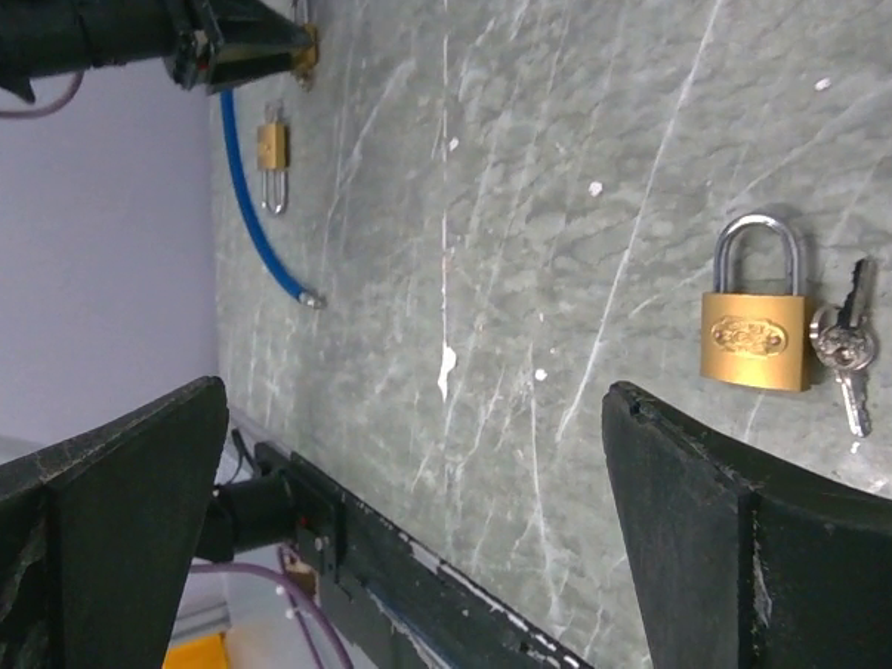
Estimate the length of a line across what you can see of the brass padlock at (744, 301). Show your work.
Physical size ≈ 3.5 cm
Endpoints: (703, 301), (808, 301)
Apparent size = 808 - 703 = 105 px
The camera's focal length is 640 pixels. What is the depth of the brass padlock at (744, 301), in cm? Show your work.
Depth = focal length · physical size / apparent size = 640 · 3.5 / 105 = 21.3 cm
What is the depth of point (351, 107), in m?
0.469
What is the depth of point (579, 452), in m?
0.301
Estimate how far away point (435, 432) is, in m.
0.404
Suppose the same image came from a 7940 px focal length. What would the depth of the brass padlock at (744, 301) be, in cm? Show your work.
Depth = focal length · physical size / apparent size = 7940 · 3.5 / 105 = 264.7 cm
